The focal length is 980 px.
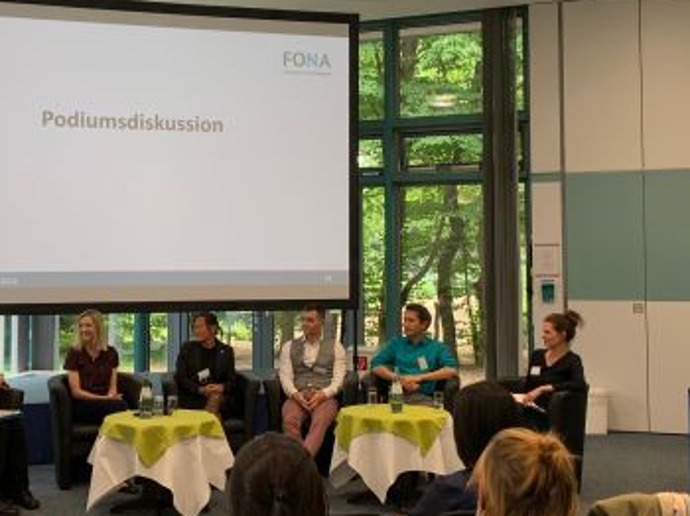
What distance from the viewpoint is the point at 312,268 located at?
6.25 m

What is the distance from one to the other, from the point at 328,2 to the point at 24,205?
13.5 ft

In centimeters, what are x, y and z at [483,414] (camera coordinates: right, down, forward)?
(44, 50, 322)

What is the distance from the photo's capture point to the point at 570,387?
6445 millimetres

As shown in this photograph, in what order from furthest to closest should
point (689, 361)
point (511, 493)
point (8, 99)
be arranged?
point (689, 361) > point (8, 99) > point (511, 493)

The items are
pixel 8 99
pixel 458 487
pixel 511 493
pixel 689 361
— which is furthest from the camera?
pixel 689 361

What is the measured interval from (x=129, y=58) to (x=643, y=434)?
575 centimetres

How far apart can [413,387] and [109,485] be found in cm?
223

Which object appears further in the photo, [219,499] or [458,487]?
[219,499]

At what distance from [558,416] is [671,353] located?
309 cm

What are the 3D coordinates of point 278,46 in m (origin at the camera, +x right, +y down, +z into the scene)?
(-0.42, -1.35, 6.18)

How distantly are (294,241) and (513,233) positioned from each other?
3568 millimetres

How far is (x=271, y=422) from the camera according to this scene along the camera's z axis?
6.85m

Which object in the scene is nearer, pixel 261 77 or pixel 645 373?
pixel 261 77

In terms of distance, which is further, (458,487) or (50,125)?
(50,125)

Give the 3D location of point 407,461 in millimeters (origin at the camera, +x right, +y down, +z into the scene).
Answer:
(360, 1214, 5948)

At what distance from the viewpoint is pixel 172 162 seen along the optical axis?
19.2 ft

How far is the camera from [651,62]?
9.04 m

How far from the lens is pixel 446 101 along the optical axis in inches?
371

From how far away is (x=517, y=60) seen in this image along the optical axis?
9.30 m

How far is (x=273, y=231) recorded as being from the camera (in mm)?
6133

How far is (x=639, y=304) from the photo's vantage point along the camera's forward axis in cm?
903

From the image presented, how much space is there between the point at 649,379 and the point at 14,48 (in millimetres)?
6206
